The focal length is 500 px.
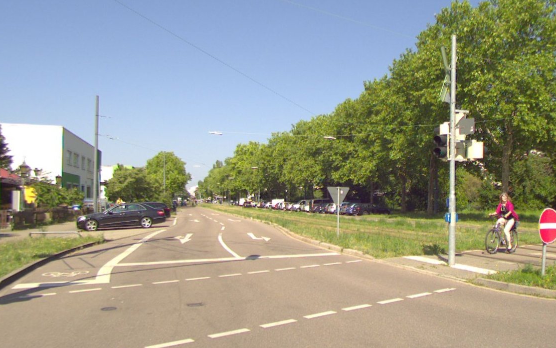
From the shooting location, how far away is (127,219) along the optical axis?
92.8 ft

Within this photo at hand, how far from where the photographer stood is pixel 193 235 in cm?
2109

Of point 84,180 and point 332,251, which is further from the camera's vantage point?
point 84,180

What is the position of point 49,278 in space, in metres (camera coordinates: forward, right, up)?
(9.75, -4.39, -1.94)

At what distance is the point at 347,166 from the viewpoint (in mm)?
56846

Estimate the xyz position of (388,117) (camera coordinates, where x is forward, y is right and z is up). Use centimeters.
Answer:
(4411, 1000, 487)

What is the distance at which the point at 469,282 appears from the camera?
8473 millimetres

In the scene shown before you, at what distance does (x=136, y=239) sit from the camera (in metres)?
19.6

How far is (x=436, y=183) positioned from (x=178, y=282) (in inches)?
1931

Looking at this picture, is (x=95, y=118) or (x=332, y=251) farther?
(x=95, y=118)

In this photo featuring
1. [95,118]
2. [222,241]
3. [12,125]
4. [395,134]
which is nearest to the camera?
[222,241]

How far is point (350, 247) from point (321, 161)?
180 ft

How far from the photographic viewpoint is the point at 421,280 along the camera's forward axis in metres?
8.78

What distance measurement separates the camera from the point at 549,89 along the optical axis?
3172 centimetres

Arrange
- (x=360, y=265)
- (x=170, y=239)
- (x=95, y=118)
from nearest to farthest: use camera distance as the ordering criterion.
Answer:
1. (x=360, y=265)
2. (x=170, y=239)
3. (x=95, y=118)

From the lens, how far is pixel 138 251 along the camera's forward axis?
589 inches

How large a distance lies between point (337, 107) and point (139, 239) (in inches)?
2049

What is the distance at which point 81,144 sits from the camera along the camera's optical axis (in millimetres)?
68699

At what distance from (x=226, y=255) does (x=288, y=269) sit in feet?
10.8

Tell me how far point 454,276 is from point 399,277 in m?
1.09

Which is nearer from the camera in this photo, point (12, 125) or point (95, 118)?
point (95, 118)

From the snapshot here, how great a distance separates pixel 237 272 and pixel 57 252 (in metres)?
6.55

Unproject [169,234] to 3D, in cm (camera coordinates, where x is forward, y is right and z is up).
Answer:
(2209, -473, -259)
